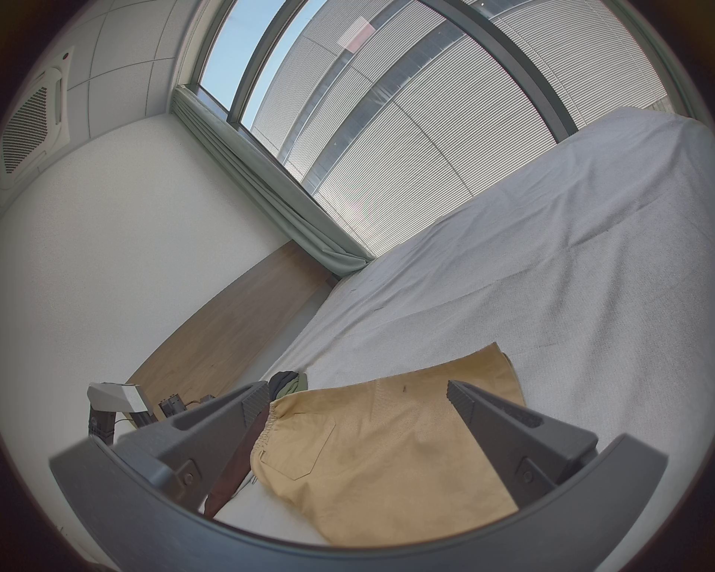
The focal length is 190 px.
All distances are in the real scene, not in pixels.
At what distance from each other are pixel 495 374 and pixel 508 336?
0.069 m

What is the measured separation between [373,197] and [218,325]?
1.117 meters

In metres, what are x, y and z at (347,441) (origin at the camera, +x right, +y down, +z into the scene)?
(-0.011, 0.211, 0.219)

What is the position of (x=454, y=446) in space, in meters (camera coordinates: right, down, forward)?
(0.094, 0.152, 0.138)

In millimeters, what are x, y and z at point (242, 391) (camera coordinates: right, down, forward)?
(-53, 48, 74)

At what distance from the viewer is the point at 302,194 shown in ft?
3.683

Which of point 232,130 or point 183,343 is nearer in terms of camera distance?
point 183,343

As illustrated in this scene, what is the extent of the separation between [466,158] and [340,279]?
110.1 centimetres

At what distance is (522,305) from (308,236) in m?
1.203

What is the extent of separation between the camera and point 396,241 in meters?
1.177

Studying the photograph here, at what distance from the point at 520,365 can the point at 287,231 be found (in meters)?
1.336

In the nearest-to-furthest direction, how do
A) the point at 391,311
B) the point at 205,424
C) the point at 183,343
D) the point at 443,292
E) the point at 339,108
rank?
the point at 205,424 < the point at 443,292 < the point at 391,311 < the point at 183,343 < the point at 339,108

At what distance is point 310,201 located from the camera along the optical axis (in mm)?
1138

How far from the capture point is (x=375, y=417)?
0.222 m

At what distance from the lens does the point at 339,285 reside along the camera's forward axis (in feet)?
4.266

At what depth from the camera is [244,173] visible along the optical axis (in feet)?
3.586

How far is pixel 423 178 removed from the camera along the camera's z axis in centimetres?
89.7

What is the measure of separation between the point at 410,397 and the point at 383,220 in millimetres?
1064

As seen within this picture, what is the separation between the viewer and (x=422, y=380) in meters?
0.230

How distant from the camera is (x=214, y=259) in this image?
98.8 centimetres

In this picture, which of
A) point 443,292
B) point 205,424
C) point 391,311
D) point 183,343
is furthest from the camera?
point 183,343

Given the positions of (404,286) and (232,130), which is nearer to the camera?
(404,286)

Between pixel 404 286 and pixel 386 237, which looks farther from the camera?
pixel 386 237
